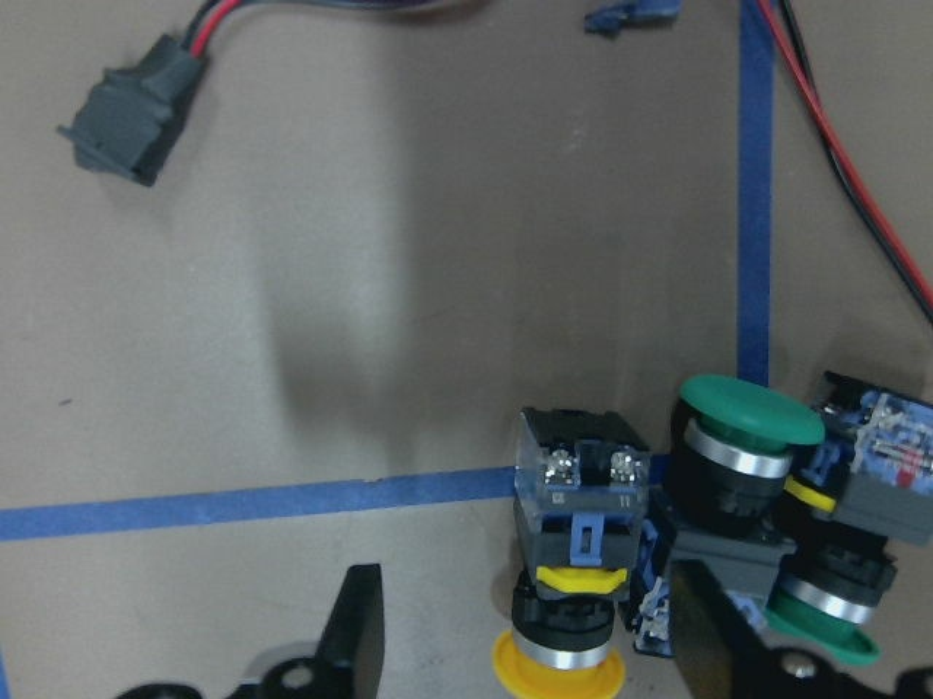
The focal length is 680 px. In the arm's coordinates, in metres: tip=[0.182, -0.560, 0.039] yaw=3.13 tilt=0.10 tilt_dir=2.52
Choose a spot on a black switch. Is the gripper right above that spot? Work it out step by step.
Black switch: at (140, 109)
Spot straight below the gripper: (497, 508)
Error right in the picture ~ -0.088 m
Error up in the picture ~ 0.116 m
Picture right, in the arm's axes = (cos(yaw), sin(yaw)) = (cos(3.13), sin(3.13)) = (-1.000, 0.012)
Picture up, in the arm's axes = (-sin(yaw), cos(yaw)) = (-0.012, -1.000)
Move = error right * picture right + error up * picture up = -0.088 * (-1.000, 0.012) + 0.116 * (-0.012, -1.000) = (0.087, -0.117) m
New position = tip + move = (0.182, -0.560) + (0.087, -0.117) = (0.269, -0.677) m
Distance to move = sqrt(0.087**2 + (-0.117)**2) = 0.146 m
Lined up (within 0.02 m)? 0.146 >= 0.02, so no
